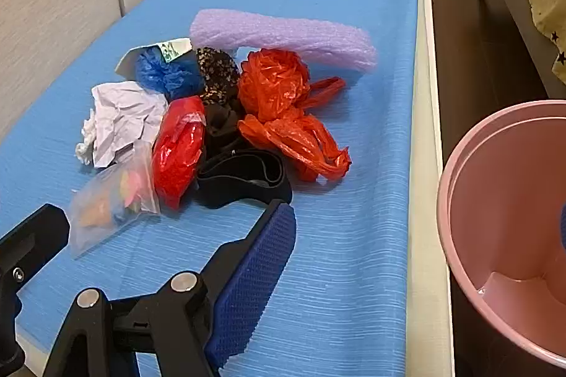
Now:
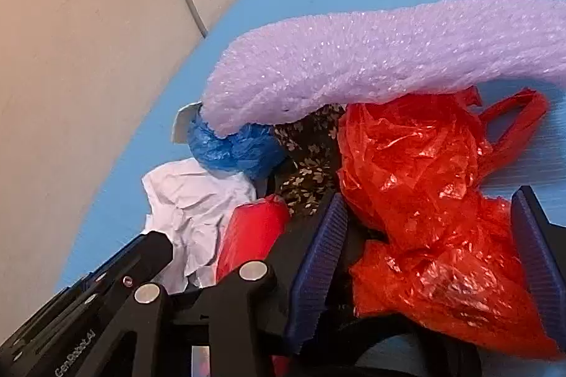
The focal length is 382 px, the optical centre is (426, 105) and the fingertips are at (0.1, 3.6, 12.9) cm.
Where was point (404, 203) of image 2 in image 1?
[268, 92]
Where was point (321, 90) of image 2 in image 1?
[246, 37]
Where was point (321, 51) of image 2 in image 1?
[241, 25]
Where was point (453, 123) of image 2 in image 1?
[294, 68]
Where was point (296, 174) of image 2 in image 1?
[206, 92]
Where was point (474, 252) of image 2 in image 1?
[295, 123]
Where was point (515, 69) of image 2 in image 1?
[325, 48]
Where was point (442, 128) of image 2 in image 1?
[289, 68]
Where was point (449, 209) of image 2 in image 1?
[286, 102]
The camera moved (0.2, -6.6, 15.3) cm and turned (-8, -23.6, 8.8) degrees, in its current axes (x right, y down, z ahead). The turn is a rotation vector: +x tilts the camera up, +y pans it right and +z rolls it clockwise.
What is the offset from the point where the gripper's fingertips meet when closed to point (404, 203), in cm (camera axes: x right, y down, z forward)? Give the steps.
In image 1: (268, 92)
Lens distortion: small
Without the rotation = (268, 92) rotated by (8, 23.6, -8.8) degrees = (428, 52)
Parallax in y = 52 − 203 = -151 px
Pixels from centre = 52 − 105 = -53 px
Depth = (focal length × move down − pixels from centre × move ahead) / parallax = (382 × (-6.6) − (-53) × 15.3) / (-151) = (-2521.2 − (-810.9)) / (-151) = -1710.3 / (-151) = 11.3 cm
Right of the camera = (x − centre x) × depth / focal length = (404 − 426) × 11.3 / 382 = -0.7 cm
Down from the camera = (y − centre y) × depth / focal length = (203 − 105) × 11.3 / 382 = 2.9 cm
Offset = (right, down, depth) − fingertips = (-0.7, 2.9, 11.3) − (0.1, 3.6, 12.9) = (-0.8, -0.7, -1.6) cm
Between the fingers? maybe
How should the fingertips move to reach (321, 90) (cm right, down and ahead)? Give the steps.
In image 1: (246, 37)
Lens distortion: large, but it mostly cancels out here
Without the rotation = (246, 37) rotated by (8, 23.6, -8.8) degrees = (401, 5)
Parallax in y = 5 − 90 = -85 px
Pixels from centre = 5 − 105 = -100 px
Depth = (focal length × move down − pixels from centre × move ahead) / parallax = (382 × (-6.6) − (-100) × 15.3) / (-85) = (-2521.2 − (-1530)) / (-85) = -991.2 / (-85) = 11.7 cm
Right of the camera = (x − centre x) × depth / focal length = (321 − 426) × 11.7 / 382 = -3.2 cm
Down from the camera = (y − centre y) × depth / focal length = (90 − 105) × 11.7 / 382 = -0.5 cm
Offset = (right, down, depth) − fingertips = (-3.2, -0.5, 11.7) − (0.1, 3.6, 12.9) = (-3.3, -4.1, -1.2) cm
Between the fingers? no
